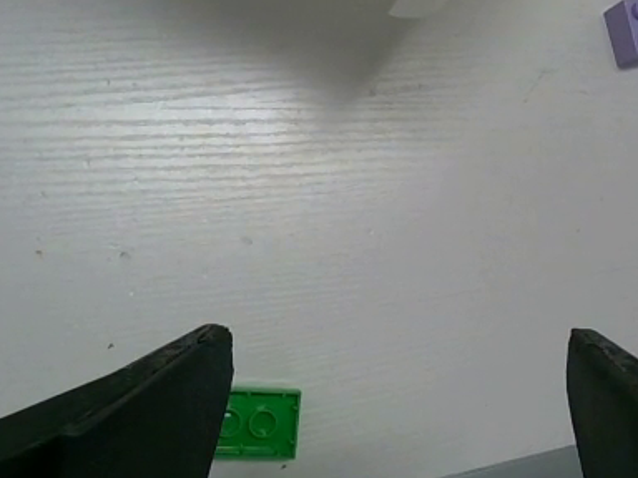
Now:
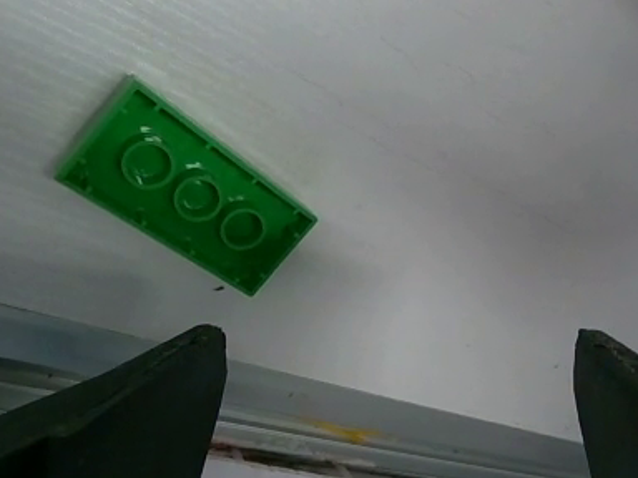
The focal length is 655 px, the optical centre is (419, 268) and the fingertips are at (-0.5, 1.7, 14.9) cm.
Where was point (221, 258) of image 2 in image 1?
[261, 446]
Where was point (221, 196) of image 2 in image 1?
[241, 413]
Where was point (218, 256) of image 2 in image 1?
[258, 446]
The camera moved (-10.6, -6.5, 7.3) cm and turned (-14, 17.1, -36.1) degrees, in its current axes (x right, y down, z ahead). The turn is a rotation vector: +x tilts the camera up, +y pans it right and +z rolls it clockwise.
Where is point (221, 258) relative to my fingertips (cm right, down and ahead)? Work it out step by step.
Match in image 1: (261, 446)
Lens distortion: small
Without the rotation = (261, 446) rotated by (14, -17.1, 36.1) degrees = (11, 97)
Parallax in x = 11 - 221 = -210 px
Pixels from centre = 11 - 419 = -408 px
Depth = (focal length * move right - pixels from centre * move ahead) / parallax = (655 * (-10.6) - (-408) * 7.3) / (-210) = (-6943 - (-2978.4)) / (-210) = -3964.6 / (-210) = 18.9 cm
Right of the camera = (x - centre x) * depth / focal length = (221 - 419) * 18.9 / 655 = -5.7 cm
Down from the camera = (y - centre y) * depth / focal length = (258 - 268) * 18.9 / 655 = -0.3 cm
Offset = (right, down, depth) - fingertips = (-5.7, -0.3, 18.9) - (-0.5, 1.7, 14.9) = (-5.2, -2.0, 4.0) cm
Between the fingers? no
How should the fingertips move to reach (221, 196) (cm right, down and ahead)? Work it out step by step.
Match in image 1: (241, 413)
Lens distortion: small
Without the rotation = (241, 413) rotated by (14, -17.1, 36.1) degrees = (8, 51)
Parallax in x = 8 - 221 = -213 px
Pixels from centre = 8 - 419 = -411 px
Depth = (focal length * move right - pixels from centre * move ahead) / parallax = (655 * (-10.6) - (-411) * 7.3) / (-213) = (-6943 - (-3000.3)) / (-213) = -3942.7 / (-213) = 18.5 cm
Right of the camera = (x - centre x) * depth / focal length = (221 - 419) * 18.5 / 655 = -5.6 cm
Down from the camera = (y - centre y) * depth / focal length = (196 - 268) * 18.5 / 655 = -2.0 cm
Offset = (right, down, depth) - fingertips = (-5.6, -2.0, 18.5) - (-0.5, 1.7, 14.9) = (-5.1, -3.7, 3.6) cm
Between the fingers? no
